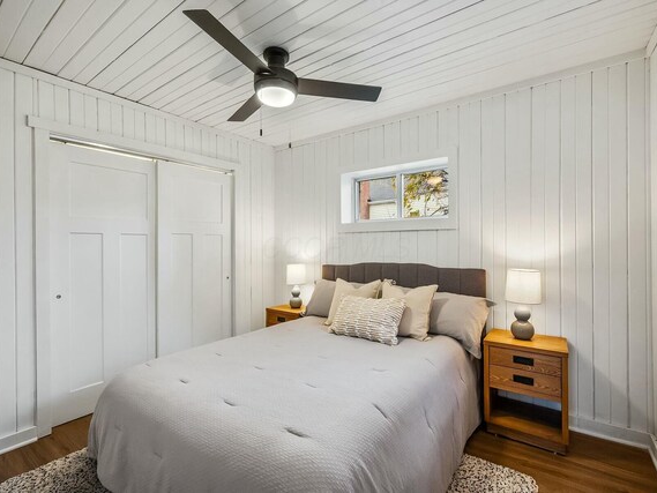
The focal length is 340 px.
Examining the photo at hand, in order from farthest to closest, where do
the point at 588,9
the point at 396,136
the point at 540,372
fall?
the point at 396,136, the point at 540,372, the point at 588,9

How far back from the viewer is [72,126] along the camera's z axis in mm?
2628

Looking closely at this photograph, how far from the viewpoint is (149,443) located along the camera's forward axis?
144 centimetres

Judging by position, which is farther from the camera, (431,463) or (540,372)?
(540,372)

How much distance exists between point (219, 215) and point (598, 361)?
11.6 feet

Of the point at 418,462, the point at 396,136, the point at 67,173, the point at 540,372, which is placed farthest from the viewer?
the point at 396,136

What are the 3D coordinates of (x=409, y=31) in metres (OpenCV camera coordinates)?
(0.47, -1.24, 1.96)

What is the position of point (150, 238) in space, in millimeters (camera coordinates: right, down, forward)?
(-1636, -75, 3192)

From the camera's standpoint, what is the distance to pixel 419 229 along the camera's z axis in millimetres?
3095

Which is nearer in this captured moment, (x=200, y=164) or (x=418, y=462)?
(x=418, y=462)

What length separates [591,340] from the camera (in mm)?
2335

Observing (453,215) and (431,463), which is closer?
(431,463)

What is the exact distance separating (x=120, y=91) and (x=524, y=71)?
3075 mm

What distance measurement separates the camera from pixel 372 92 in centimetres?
200

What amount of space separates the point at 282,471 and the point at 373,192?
2.92 meters

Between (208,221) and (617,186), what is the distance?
3475 mm

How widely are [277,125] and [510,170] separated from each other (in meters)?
2.23

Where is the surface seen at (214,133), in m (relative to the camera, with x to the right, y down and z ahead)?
(-1.20, -1.20, 3.64)

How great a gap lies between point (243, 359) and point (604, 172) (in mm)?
2666

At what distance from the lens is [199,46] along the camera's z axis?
7.02ft

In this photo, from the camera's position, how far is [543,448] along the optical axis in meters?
2.17

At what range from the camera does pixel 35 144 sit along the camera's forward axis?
8.07 ft

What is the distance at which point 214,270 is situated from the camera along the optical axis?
3675 millimetres
